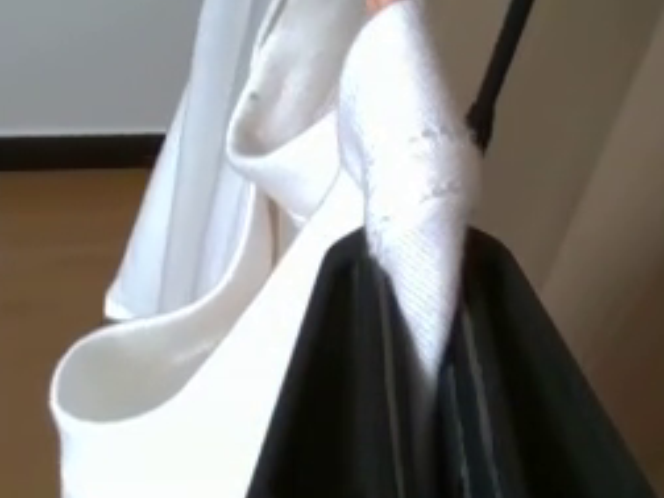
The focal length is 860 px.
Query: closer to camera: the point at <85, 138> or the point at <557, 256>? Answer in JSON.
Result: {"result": "point at <557, 256>"}
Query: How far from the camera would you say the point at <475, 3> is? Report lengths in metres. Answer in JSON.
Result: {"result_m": 1.37}
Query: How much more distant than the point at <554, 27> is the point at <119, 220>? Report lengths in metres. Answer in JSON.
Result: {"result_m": 0.73}
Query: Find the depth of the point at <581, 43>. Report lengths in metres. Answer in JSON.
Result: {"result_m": 1.08}
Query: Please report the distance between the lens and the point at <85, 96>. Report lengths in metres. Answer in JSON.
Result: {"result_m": 1.86}
